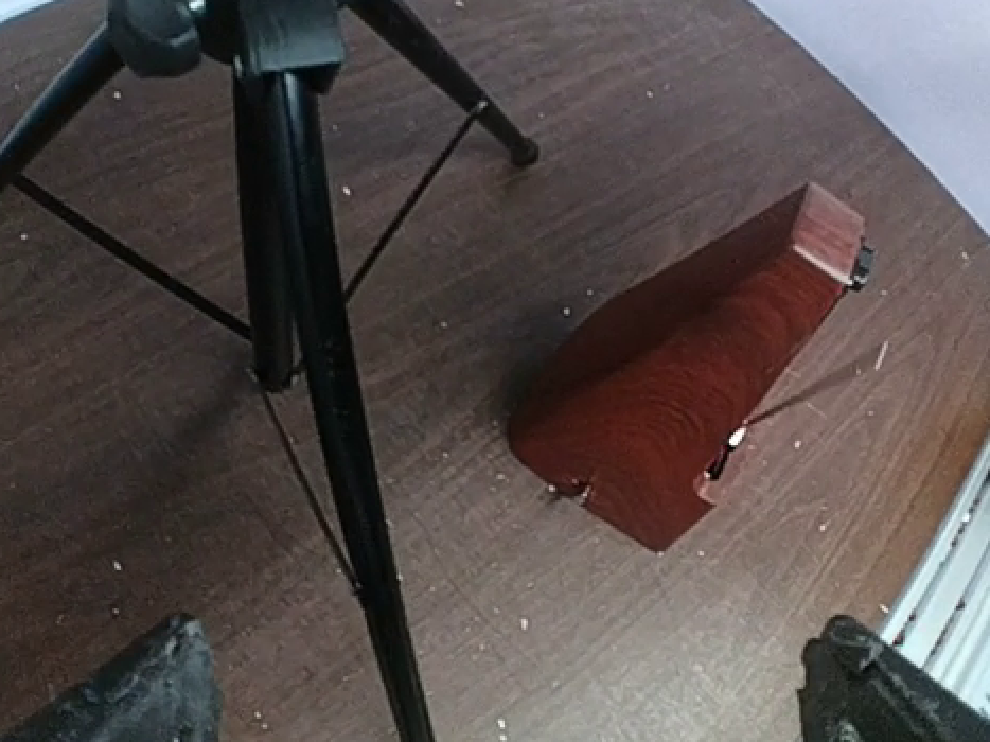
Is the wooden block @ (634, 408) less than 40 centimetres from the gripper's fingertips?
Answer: Yes
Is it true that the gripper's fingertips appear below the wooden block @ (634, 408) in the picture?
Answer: Yes
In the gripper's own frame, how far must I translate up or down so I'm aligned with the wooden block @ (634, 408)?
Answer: Down: 7.6 centimetres
